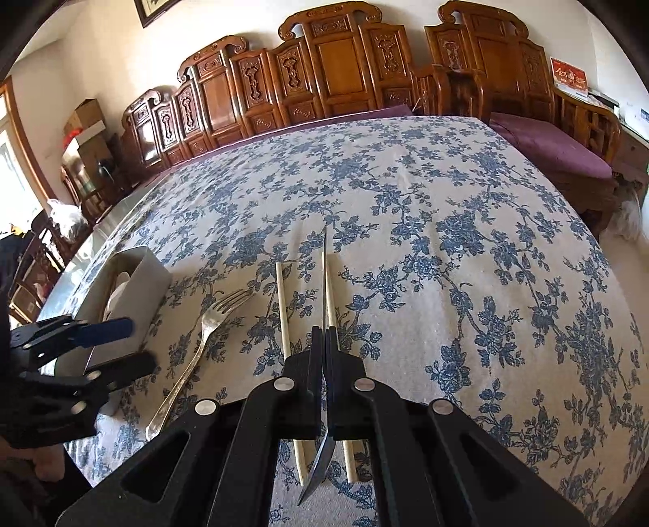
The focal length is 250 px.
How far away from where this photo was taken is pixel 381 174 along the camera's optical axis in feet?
1.068

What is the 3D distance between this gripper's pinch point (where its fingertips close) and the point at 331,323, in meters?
0.056

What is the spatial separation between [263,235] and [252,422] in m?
0.252

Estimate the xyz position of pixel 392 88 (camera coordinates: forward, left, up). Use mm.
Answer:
(916, -333, 882)

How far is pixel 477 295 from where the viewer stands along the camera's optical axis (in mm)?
171

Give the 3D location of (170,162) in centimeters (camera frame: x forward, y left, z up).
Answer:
(138.6, 107.1, 78.0)

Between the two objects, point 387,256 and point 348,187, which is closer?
point 387,256

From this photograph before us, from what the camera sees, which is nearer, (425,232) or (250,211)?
(425,232)

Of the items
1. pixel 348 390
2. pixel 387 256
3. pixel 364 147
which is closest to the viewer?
pixel 348 390

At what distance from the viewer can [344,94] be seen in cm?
98.6

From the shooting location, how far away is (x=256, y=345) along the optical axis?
7.55 inches

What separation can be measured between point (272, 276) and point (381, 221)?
0.126 m

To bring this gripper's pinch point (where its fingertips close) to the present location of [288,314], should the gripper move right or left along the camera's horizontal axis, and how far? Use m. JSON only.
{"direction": "left", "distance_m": 0.030}

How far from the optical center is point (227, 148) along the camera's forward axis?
45.65 inches

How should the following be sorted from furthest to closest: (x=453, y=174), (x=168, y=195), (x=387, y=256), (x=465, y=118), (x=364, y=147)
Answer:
(x=168, y=195) > (x=465, y=118) > (x=364, y=147) > (x=453, y=174) > (x=387, y=256)

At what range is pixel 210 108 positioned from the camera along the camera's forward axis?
113.3cm

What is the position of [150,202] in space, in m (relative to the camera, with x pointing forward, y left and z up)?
(0.557, 0.481, 0.198)

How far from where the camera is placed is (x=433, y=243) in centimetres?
21.8

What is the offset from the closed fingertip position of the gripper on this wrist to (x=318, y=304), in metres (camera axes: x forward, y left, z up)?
(0.076, 0.005, 0.011)

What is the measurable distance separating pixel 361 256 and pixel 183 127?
5.434 feet

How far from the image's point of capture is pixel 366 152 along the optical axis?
391mm

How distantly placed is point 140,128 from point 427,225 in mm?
2062

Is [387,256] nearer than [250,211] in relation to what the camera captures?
Yes

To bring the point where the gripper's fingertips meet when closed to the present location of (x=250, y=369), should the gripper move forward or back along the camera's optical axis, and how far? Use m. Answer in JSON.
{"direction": "forward", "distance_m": 0.049}

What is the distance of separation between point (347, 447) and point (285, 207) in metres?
0.283

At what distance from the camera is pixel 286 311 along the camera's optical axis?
208mm

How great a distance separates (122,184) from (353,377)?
2158 millimetres
